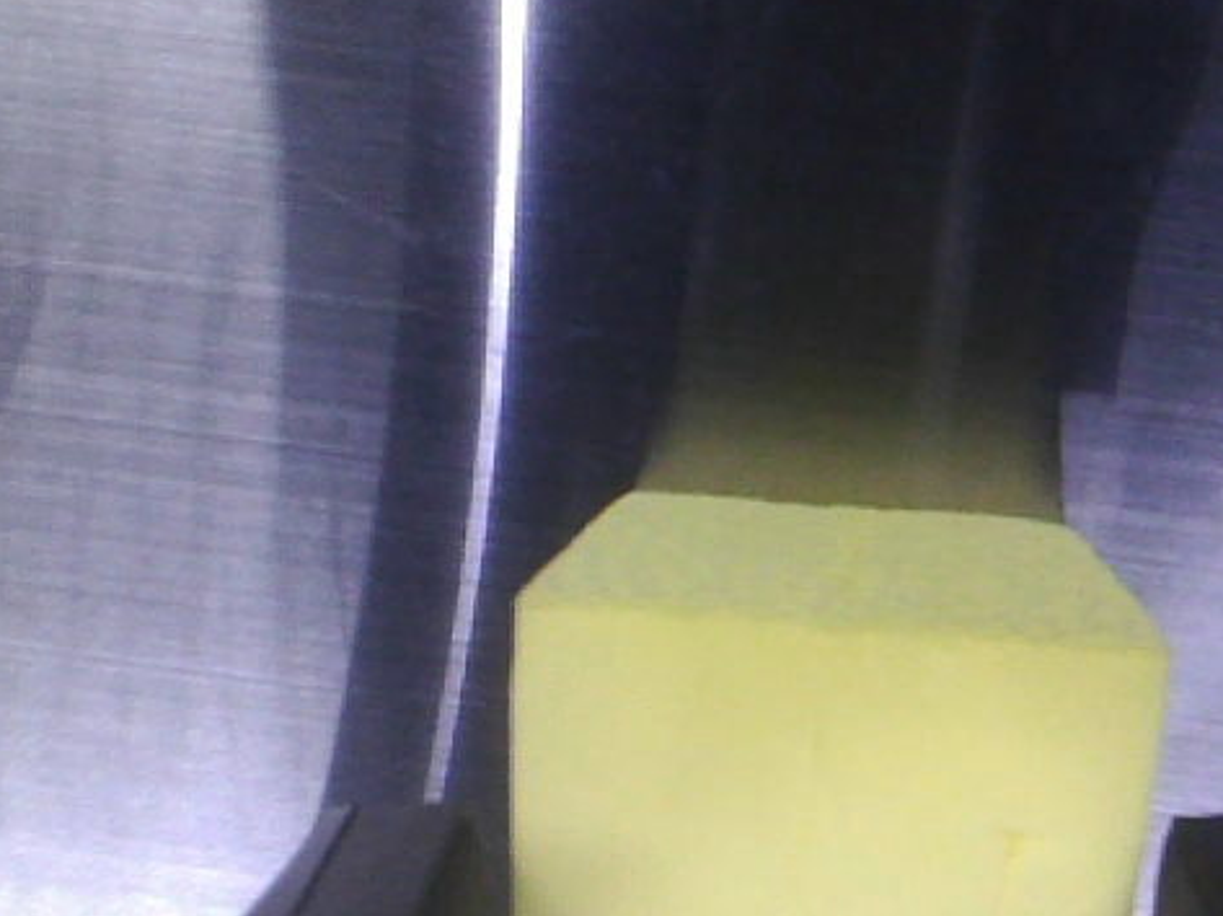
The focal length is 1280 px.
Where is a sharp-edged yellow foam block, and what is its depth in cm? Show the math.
Pixel: (833, 759)
Edges: (516, 839), (1132, 880)
Size in pixels = sqrt((1132 - 516)^2 + (880 - 839)^2) = 617 px
Physical size: about 5.3 cm
Distance from the camera = focal length * physical size / size in pixels = 1280 * 5.3 / 617 = 11.0 cm
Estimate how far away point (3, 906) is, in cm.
18.7
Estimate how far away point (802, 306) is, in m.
0.17
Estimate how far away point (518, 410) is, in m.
0.17
